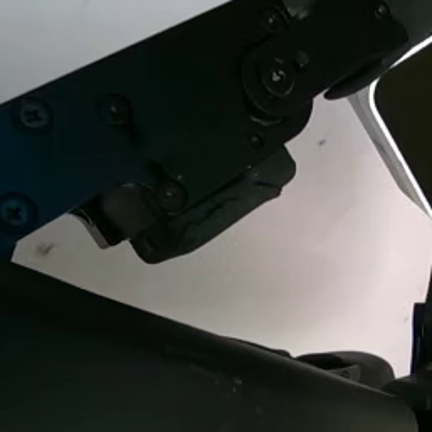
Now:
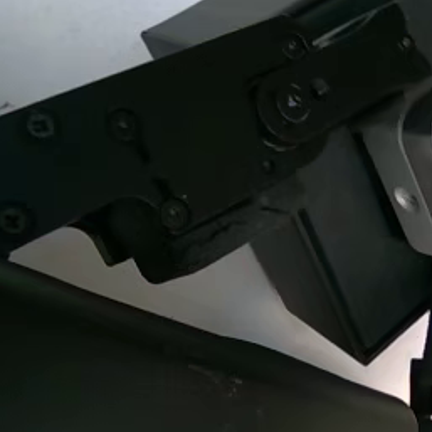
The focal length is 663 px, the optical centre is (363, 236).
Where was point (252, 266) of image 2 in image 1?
out of view
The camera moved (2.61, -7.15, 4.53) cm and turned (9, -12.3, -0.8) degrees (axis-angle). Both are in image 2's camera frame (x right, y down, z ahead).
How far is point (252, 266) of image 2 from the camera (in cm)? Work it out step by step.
Same point in image 1: out of view, so can't triangulate
Estimated depth ~ 15.1 cm
